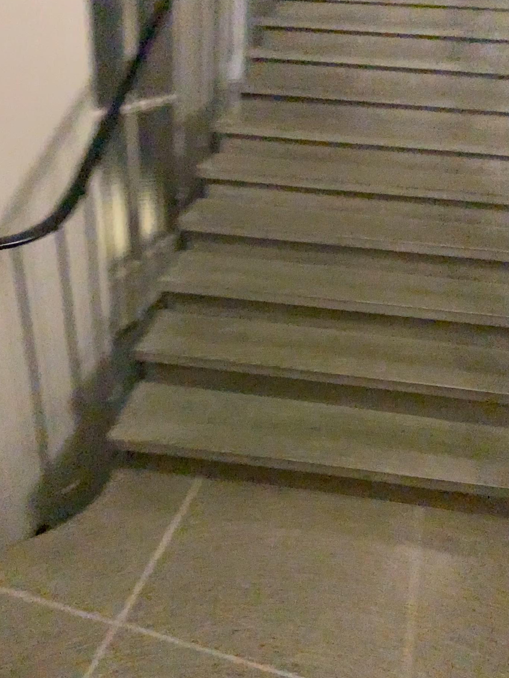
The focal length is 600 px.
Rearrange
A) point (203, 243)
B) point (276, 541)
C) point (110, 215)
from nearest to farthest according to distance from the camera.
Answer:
1. point (276, 541)
2. point (110, 215)
3. point (203, 243)

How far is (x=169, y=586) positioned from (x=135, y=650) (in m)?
0.20

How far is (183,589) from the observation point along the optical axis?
1652 mm

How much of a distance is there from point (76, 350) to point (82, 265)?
39cm

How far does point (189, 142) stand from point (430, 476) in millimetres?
2601

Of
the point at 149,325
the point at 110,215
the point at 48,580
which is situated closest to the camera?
the point at 48,580

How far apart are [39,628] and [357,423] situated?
118cm

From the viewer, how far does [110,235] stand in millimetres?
1999

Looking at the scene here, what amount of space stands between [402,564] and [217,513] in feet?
1.92

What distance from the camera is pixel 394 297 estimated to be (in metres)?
2.39

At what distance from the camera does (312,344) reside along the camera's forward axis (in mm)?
2293

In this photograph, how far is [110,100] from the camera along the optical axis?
2.57 meters

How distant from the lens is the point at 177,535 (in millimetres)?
1822

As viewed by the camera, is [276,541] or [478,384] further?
[478,384]

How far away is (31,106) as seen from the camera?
6.37 ft

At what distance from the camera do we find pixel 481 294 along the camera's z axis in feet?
7.87

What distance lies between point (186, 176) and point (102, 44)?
125 centimetres

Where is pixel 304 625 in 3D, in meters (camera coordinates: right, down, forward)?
(0.13, 0.75, 1.57)

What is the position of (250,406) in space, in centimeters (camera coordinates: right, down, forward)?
(-1, 25, 220)

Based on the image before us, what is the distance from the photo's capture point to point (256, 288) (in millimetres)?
2452

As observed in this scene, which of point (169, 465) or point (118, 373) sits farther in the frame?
point (118, 373)

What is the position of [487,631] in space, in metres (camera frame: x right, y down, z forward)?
(0.61, 0.77, 1.59)

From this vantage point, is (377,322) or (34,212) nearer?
(34,212)
